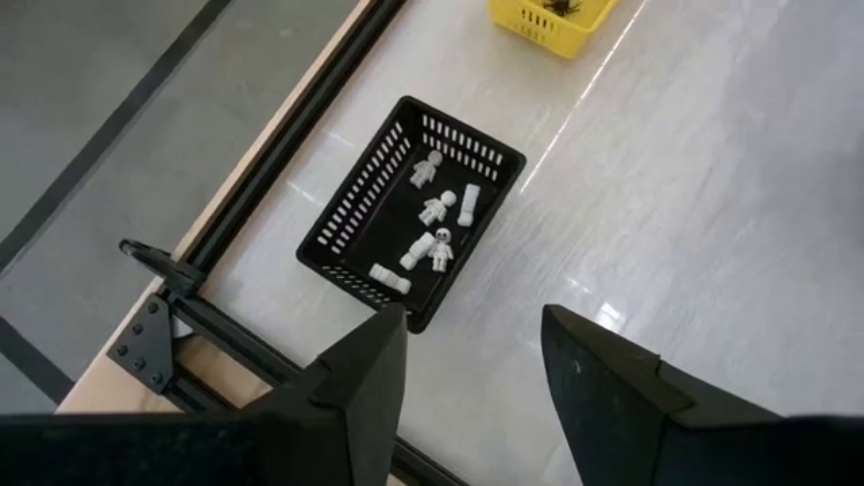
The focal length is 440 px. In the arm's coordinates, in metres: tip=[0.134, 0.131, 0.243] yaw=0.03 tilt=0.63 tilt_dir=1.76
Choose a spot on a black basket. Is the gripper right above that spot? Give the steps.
Black basket: pixel (367, 228)
Spot straight below the gripper: (486, 354)
Error right in the picture: about -0.097 m
Error up in the picture: about 0.105 m
Picture right, in the arm's axes = (cos(yaw), sin(yaw)) = (cos(0.03), sin(0.03)) = (1.000, 0.030)
Picture up, in the arm's axes = (-sin(yaw), cos(yaw)) = (-0.030, 1.000)
Move = error right * picture right + error up * picture up = -0.097 * (1.000, 0.030) + 0.105 * (-0.030, 1.000) = (-0.100, 0.102) m
New position = tip + move = (0.134, 0.131) + (-0.100, 0.102) = (0.034, 0.233) m
Distance to move = sqrt((-0.100)^2 + 0.102^2) = 0.143 m
Lined up (within 0.02 m)? 0.143 >= 0.02, so no
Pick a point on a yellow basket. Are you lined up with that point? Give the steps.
Yellow basket: pixel (559, 33)
Spot straight below the gripper: (486, 354)
Error right in the picture: about 0.072 m
Error up in the picture: about 0.264 m
Picture right, in the arm's axes = (cos(yaw), sin(yaw)) = (cos(0.03), sin(0.03)) = (1.000, 0.030)
Picture up, in the arm's axes = (-sin(yaw), cos(yaw)) = (-0.030, 1.000)
Move = error right * picture right + error up * picture up = 0.072 * (1.000, 0.030) + 0.264 * (-0.030, 1.000) = (0.064, 0.266) m
New position = tip + move = (0.134, 0.131) + (0.064, 0.266) = (0.198, 0.397) m
Distance to move = sqrt(0.064^2 + 0.266^2) = 0.274 m
Lined up (within 0.02 m)? 0.274 >= 0.02, so no
